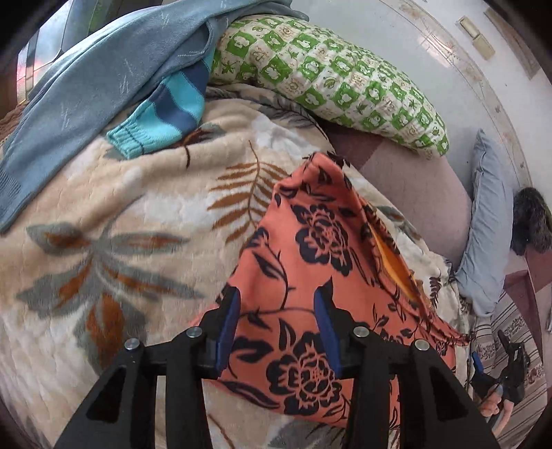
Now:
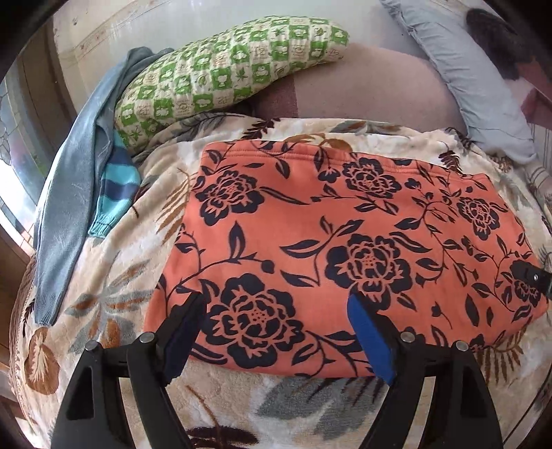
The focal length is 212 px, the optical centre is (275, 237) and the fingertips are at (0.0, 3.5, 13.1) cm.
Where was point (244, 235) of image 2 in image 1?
[332, 296]
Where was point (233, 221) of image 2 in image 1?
[329, 274]
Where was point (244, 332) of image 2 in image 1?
[303, 386]
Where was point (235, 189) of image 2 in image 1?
[334, 238]
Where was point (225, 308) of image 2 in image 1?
[294, 359]
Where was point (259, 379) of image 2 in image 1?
[279, 418]
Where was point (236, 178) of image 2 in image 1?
[332, 222]
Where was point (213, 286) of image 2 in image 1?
[292, 334]
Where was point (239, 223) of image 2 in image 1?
[333, 282]
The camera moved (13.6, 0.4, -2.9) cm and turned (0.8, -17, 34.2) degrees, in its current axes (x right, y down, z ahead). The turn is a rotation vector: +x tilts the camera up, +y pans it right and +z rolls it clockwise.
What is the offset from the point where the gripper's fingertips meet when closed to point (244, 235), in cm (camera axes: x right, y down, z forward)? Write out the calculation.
Same point in image 1: (332, 296)
Lens distortion: small
With the camera's turn undone = (332, 296) rotated by (-0.8, 17, -34.2) degrees = (434, 239)
Shift in x = 434 - 244 = 190 px
Pixels from centre = 434 - 275 = 159 px
Depth = (focal length * move right - pixels from centre * move ahead) / shift = (212 * 13.6 - 159 * (-2.9)) / 190 = (2883.2 - (-461.1)) / 190 = 3344.3 / 190 = 17.6 cm
Right of the camera = (x - centre x) * depth / focal length = (244 - 275) * 17.6 / 212 = -2.6 cm
Down from the camera = (y - centre y) * depth / focal length = (235 - 237) * 17.6 / 212 = -0.2 cm
Offset = (right, down, depth) - fingertips = (-2.6, -0.2, 17.6) - (0.0, 3.5, 13.1) = (-2.6, -3.7, 4.5) cm
Would the fingertips close on that exact spot? no
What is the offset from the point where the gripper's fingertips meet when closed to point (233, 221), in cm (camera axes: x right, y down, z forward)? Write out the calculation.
Same point in image 1: (329, 274)
Lens distortion: small
With the camera's turn undone = (329, 274) rotated by (-0.8, 17, -34.2) degrees = (415, 220)
Shift in x = 415 - 233 = 182 px
Pixels from centre = 415 - 275 = 140 px
Depth = (focal length * move right - pixels from centre * move ahead) / shift = (212 * 13.6 - 140 * (-2.9)) / 182 = (2883.2 - (-406)) / 182 = 3289.2 / 182 = 18.1 cm
Right of the camera = (x - centre x) * depth / focal length = (233 - 275) * 18.1 / 212 = -3.6 cm
Down from the camera = (y - centre y) * depth / focal length = (221 - 237) * 18.1 / 212 = -1.4 cm
Offset = (right, down, depth) - fingertips = (-3.6, -1.4, 18.1) - (0.0, 3.5, 13.1) = (-3.6, -4.9, 5.0) cm
Would the fingertips close on that exact spot? no
